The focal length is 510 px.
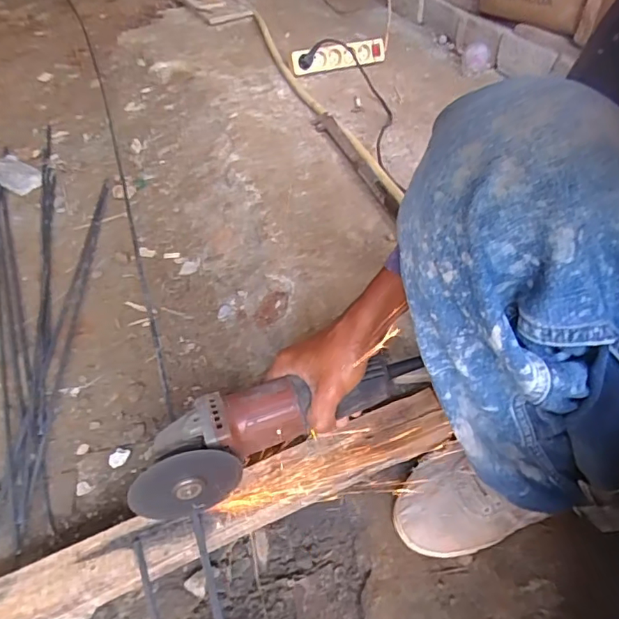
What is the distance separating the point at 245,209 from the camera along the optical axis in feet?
3.010

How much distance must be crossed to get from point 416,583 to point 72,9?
6.603ft

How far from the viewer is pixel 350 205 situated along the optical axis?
35.80 inches

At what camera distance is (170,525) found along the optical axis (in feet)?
1.689

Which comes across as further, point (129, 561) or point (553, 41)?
point (553, 41)

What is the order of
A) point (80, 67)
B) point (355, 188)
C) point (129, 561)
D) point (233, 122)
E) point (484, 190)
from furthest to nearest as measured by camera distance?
point (80, 67), point (233, 122), point (355, 188), point (129, 561), point (484, 190)

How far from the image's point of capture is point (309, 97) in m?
1.234

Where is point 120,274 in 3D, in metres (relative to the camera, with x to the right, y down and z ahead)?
(-0.325, -0.061, 0.908)

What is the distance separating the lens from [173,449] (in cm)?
48.4

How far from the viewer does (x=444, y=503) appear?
0.509 m

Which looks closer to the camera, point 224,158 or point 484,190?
point 484,190

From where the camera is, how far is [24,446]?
2.208 ft

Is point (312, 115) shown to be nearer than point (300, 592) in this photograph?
No

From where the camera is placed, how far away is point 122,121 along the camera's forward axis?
1.258m

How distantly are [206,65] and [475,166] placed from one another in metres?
1.274

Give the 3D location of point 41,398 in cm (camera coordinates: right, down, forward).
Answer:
(-37.1, 12.3, 73.5)

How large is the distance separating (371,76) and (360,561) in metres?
1.187

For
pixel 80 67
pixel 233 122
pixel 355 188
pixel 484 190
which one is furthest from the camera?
pixel 80 67

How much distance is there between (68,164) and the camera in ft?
3.781

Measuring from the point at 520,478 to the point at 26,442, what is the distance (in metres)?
0.596

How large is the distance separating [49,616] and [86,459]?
8.52 inches

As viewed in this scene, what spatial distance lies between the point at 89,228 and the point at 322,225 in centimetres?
46.6

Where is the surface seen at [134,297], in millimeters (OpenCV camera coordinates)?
(-290, -21, 874)
